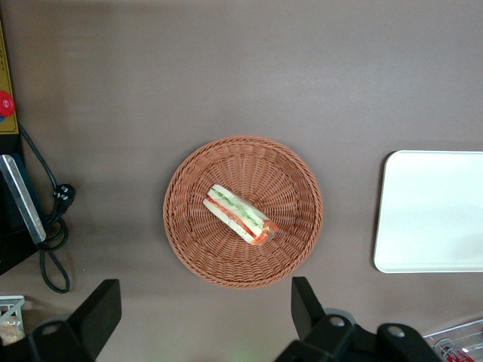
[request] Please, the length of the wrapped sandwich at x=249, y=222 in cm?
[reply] 15.7
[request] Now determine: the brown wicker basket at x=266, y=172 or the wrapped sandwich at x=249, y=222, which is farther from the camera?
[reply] brown wicker basket
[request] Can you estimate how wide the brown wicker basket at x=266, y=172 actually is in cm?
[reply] 29.1
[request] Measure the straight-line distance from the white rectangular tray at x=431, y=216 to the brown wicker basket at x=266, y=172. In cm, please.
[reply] 37.1
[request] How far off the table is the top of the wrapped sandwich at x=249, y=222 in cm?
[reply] 13.2
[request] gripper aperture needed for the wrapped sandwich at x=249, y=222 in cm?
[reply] 5.3
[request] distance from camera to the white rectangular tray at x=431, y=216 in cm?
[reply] 61.9
